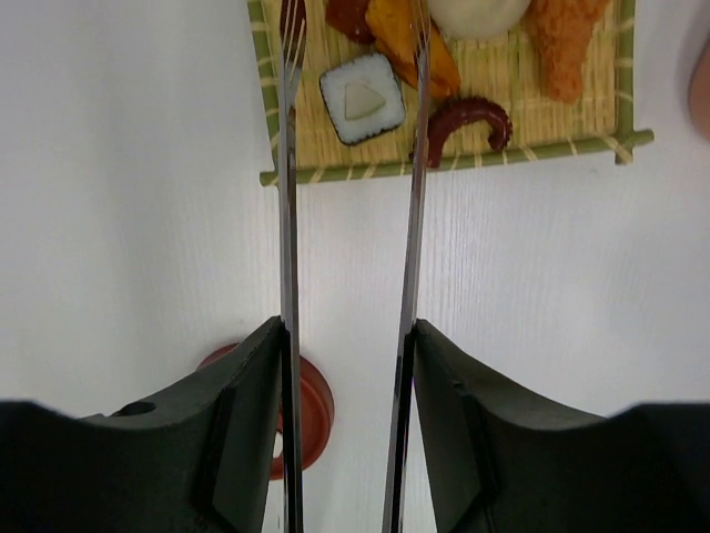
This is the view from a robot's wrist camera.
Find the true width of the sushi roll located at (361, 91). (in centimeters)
Roughly 4.1 centimeters.
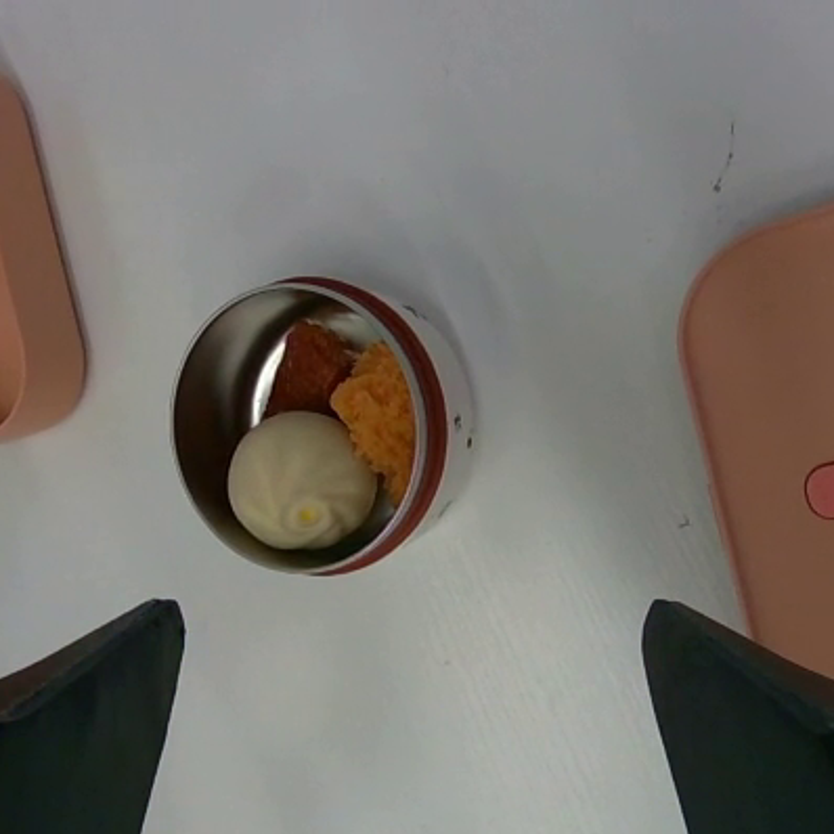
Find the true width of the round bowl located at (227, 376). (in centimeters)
Roughly 12.1 centimeters.
